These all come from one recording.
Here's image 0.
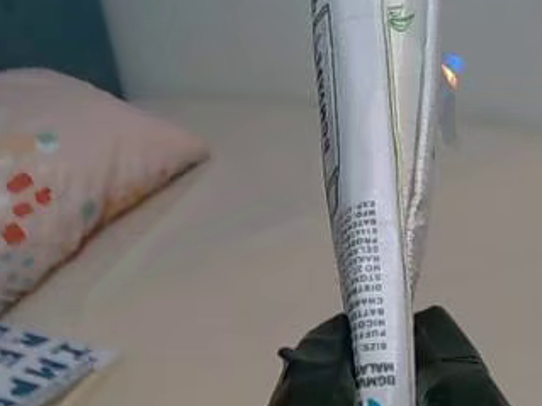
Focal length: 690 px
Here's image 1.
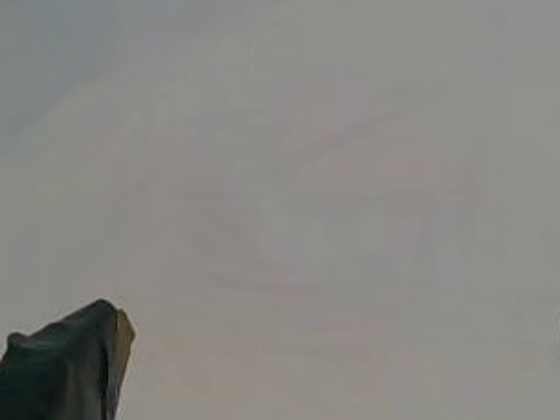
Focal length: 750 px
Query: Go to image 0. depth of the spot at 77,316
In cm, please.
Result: 79.3 cm
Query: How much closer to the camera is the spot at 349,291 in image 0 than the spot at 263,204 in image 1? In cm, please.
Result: 41.9 cm
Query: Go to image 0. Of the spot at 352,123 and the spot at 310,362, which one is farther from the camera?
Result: the spot at 352,123
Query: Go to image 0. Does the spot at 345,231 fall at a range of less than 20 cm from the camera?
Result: yes
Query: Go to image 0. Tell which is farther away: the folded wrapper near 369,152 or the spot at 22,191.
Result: the spot at 22,191
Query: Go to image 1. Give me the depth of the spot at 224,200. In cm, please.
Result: 52.6 cm
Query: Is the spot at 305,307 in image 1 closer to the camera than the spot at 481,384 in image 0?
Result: no
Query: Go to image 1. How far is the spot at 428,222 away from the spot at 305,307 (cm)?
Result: 9.5 cm
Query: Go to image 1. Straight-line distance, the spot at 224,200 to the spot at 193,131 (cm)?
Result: 8.7 cm
